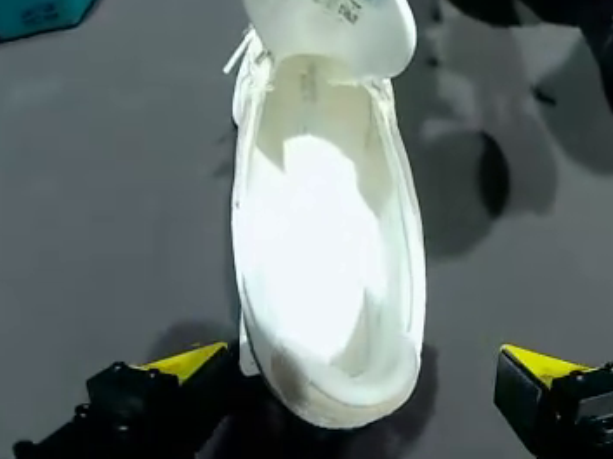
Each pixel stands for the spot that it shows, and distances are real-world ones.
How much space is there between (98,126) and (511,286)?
33.7 cm

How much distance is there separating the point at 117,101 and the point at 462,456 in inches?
14.33

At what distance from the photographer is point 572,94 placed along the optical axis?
301 millimetres

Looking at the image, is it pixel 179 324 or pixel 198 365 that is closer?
pixel 198 365

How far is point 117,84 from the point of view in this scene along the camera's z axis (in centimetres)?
26.0

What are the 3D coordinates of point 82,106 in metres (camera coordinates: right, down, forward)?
(-0.192, -0.096, 0.252)

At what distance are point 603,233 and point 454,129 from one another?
173 millimetres

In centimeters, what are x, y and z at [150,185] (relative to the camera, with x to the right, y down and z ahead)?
(-11.0, -2.9, 23.9)

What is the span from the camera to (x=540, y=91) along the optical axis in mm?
296

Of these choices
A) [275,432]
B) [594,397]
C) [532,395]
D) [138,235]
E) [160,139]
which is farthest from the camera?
[160,139]

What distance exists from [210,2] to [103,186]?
0.20 m

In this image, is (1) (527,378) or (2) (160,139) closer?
(1) (527,378)

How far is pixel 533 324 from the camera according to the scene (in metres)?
0.23

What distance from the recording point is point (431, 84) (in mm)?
283

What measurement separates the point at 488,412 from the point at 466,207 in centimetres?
15.1

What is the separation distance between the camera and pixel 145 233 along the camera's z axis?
0.23 meters

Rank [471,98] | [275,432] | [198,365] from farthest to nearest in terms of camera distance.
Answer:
[471,98] > [275,432] > [198,365]

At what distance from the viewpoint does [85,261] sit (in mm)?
220

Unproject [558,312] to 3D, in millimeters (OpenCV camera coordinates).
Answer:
(191, 67, 231)

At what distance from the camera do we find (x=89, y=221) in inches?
8.97

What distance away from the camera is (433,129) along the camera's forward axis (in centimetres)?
26.9

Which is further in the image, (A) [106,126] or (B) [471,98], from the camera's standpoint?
(B) [471,98]

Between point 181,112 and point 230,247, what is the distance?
0.365 feet
